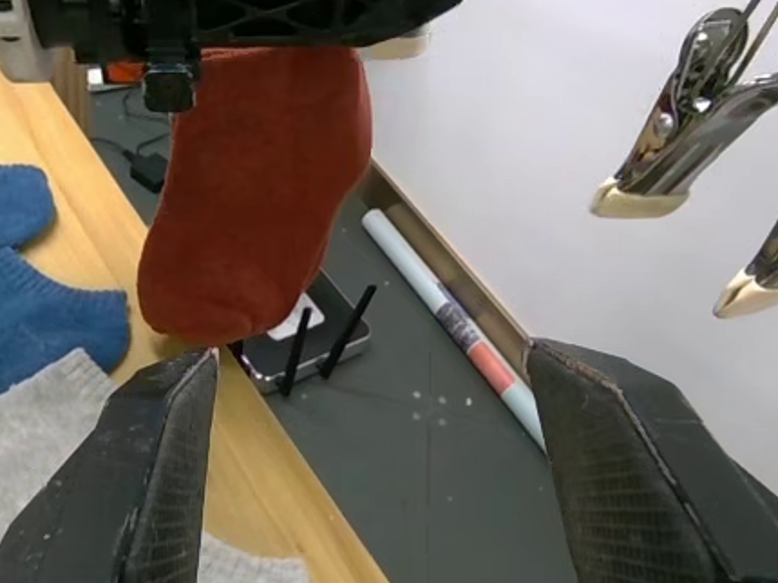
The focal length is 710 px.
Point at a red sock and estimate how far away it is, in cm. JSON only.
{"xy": [279, 189], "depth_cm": 30.1}
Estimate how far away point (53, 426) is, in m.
0.31
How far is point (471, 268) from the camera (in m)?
1.24
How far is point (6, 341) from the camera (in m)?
0.34
